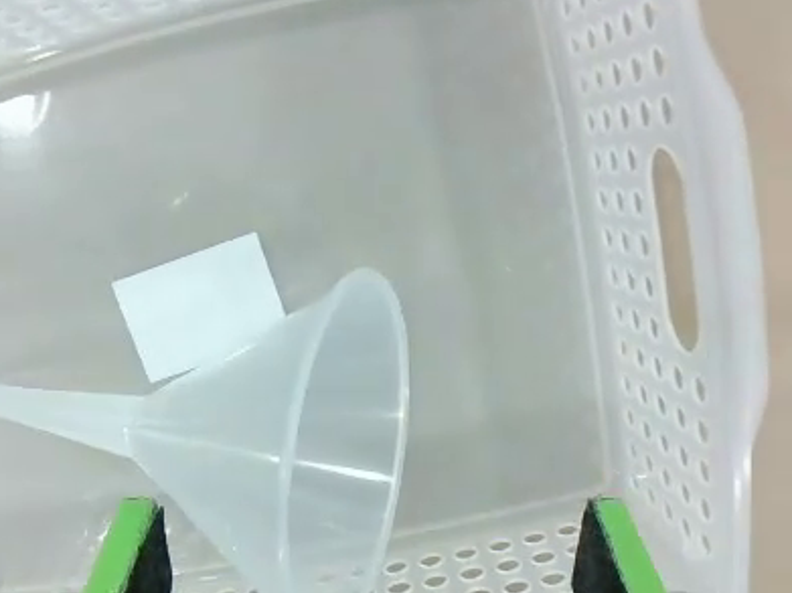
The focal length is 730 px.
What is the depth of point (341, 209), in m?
0.230
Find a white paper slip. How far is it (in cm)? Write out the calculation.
Location: (193, 306)
Endpoints: (131, 335), (272, 283)
Apparent span = √((272 − 131)² + (335 − 283)²) = 150 px
Real span ≈ 5.1 cm
Distance = focal length × real span ÷ apparent span = 730 × 5.1 ÷ 150 = 24.8 cm
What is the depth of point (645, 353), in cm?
21.7
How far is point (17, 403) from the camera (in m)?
0.243
